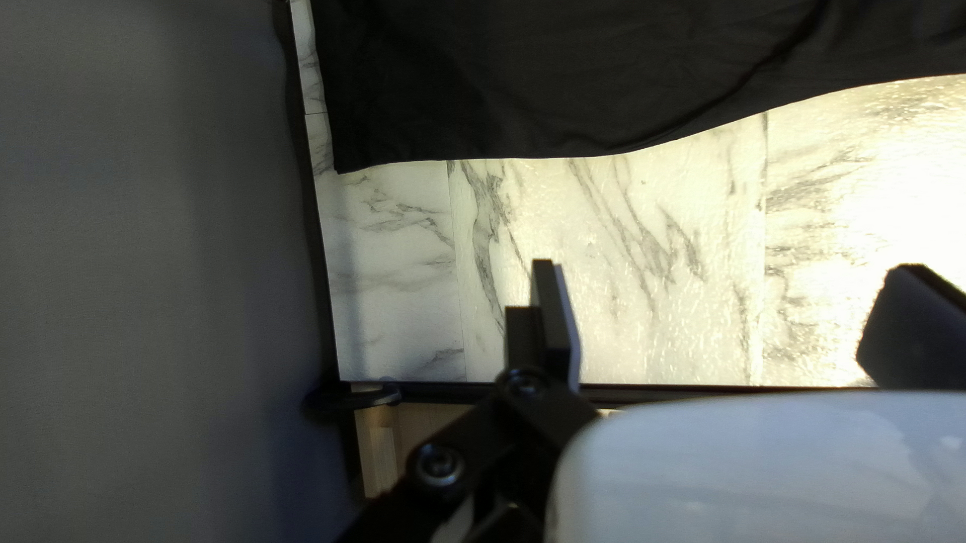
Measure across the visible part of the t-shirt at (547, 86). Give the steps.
Physical span ≈ 50.5 cm
Endpoints: (324, 86), (856, 86)
Span in pixels = 856 - 324 = 532 px
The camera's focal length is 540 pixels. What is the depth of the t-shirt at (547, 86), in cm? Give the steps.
Distance from the camera = focal length * physical span / span in pixels = 540 * 50.5 / 532 = 51.3 cm
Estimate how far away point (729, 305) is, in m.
0.53
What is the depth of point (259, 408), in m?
0.56
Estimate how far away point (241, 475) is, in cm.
53.2
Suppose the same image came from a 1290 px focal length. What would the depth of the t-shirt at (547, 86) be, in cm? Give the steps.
Distance from the camera = focal length * physical span / span in pixels = 1290 * 50.5 / 532 = 122.5 cm
